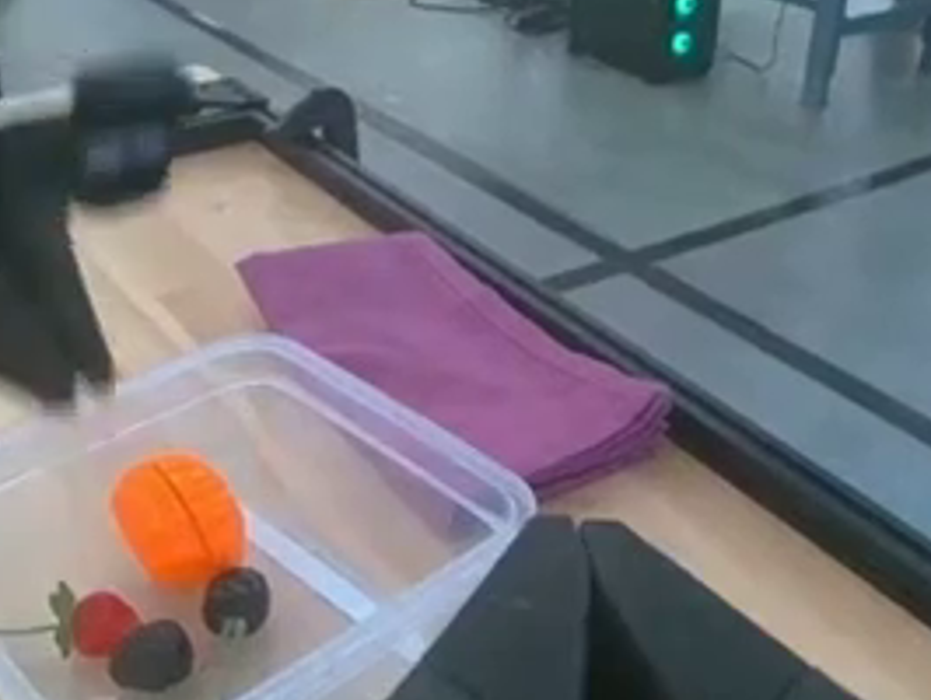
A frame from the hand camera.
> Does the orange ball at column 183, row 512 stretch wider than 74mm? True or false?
false
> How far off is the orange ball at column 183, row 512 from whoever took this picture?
about 41.0cm
